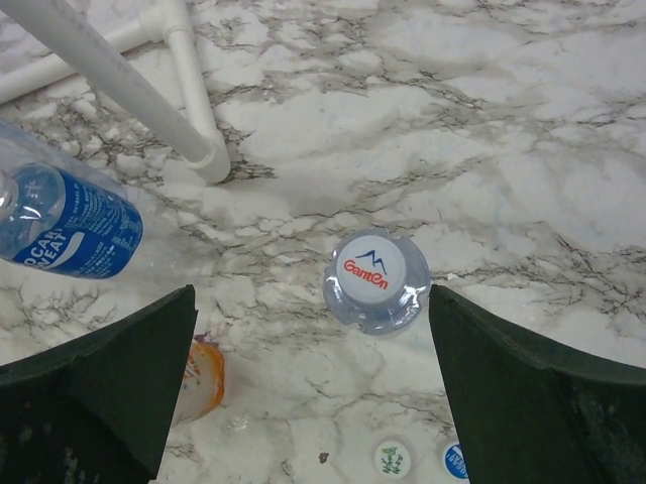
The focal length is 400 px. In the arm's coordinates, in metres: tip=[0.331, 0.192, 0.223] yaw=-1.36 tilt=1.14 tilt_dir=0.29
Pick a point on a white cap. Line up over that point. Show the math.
White cap: at (370, 264)
Where the gripper would land: (331, 309)
Error right in the image ≈ 0.022 m
Error up in the image ≈ 0.017 m
Image right, in the arm's axes = (cos(yaw), sin(yaw)) = (cos(-1.36), sin(-1.36)) = (0.209, -0.978)
Image up, in the arm's axes = (-sin(yaw), cos(yaw)) = (0.978, 0.209)
Move = error right × image right + error up × image up = 0.022 × (0.209, -0.978) + 0.017 × (0.978, 0.209) = (0.021, -0.018) m
New position = tip + move = (0.331, 0.192) + (0.021, -0.018) = (0.352, 0.174) m
Distance to move = √(0.021² + (-0.018)²) = 0.028 m
Already lined up (within 0.02 m)? 0.028 ≥ 0.02, so no
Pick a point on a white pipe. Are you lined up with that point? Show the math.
White pipe: at (50, 20)
Where the gripper would land: (331, 309)
Error right in the image ≈ -0.130 m
Error up in the image ≈ 0.141 m
Image right, in the arm's axes = (cos(yaw), sin(yaw)) = (cos(-1.36), sin(-1.36)) = (0.209, -0.978)
Image up, in the arm's axes = (-sin(yaw), cos(yaw)) = (0.978, 0.209)
Move = error right × image right + error up × image up = -0.130 × (0.209, -0.978) + 0.141 × (0.978, 0.209) = (0.111, 0.157) m
New position = tip + move = (0.331, 0.192) + (0.111, 0.157) = (0.442, 0.349) m
Distance to move = √(0.111² + 0.157²) = 0.192 m
Lined up (within 0.02 m)? 0.192 ≥ 0.02, so no
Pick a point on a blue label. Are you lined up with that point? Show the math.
Blue label: at (93, 241)
Where the gripper would land: (331, 309)
Error right in the image ≈ -0.162 m
Error up in the image ≈ 0.051 m
Image right, in the arm's axes = (cos(yaw), sin(yaw)) = (cos(-1.36), sin(-1.36)) = (0.209, -0.978)
Image up, in the arm's axes = (-sin(yaw), cos(yaw)) = (0.978, 0.209)
Move = error right × image right + error up × image up = -0.162 × (0.209, -0.978) + 0.051 × (0.978, 0.209) = (0.016, 0.169) m
New position = tip + move = (0.331, 0.192) + (0.016, 0.169) = (0.347, 0.361) m
Distance to move = √(0.016² + 0.169²) = 0.170 m
Lined up (within 0.02 m)? 0.170 ≥ 0.02, so no
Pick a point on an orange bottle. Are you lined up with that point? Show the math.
Orange bottle: at (203, 382)
Where the gripper would land: (331, 309)
Error right in the image ≈ -0.119 m
Error up in the image ≈ -0.042 m
Image right, in the arm's axes = (cos(yaw), sin(yaw)) = (cos(-1.36), sin(-1.36)) = (0.209, -0.978)
Image up, in the arm's axes = (-sin(yaw), cos(yaw)) = (0.978, 0.209)
Move = error right × image right + error up × image up = -0.119 × (0.209, -0.978) + (-0.042) × (0.978, 0.209) = (-0.066, 0.108) m
New position = tip + move = (0.331, 0.192) + (-0.066, 0.108) = (0.265, 0.300) m
Distance to move = √((-0.066)² + 0.108²) = 0.127 m
Lined up (within 0.02 m)? 0.127 ≥ 0.02, so no
